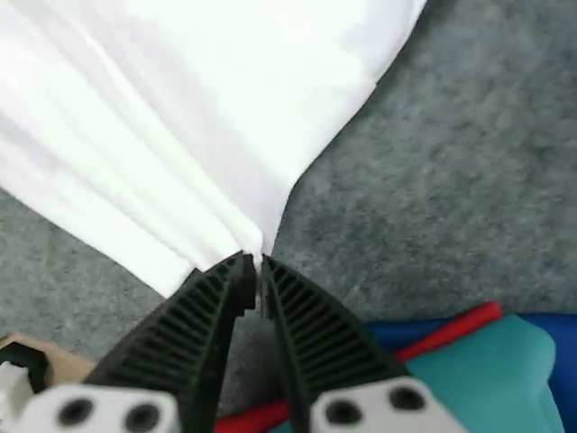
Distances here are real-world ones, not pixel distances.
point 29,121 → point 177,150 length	4.8 cm
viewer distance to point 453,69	13.9 cm
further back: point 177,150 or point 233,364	point 233,364
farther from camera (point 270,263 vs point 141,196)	point 141,196
